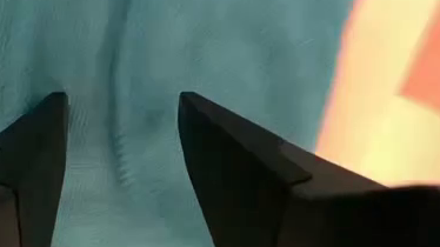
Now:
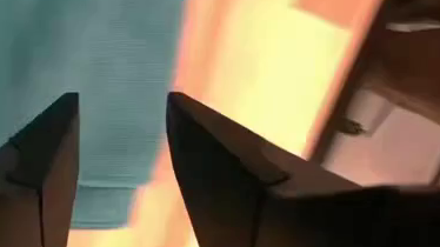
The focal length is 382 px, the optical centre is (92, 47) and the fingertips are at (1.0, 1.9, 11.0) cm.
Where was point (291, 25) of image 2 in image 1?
[397, 110]
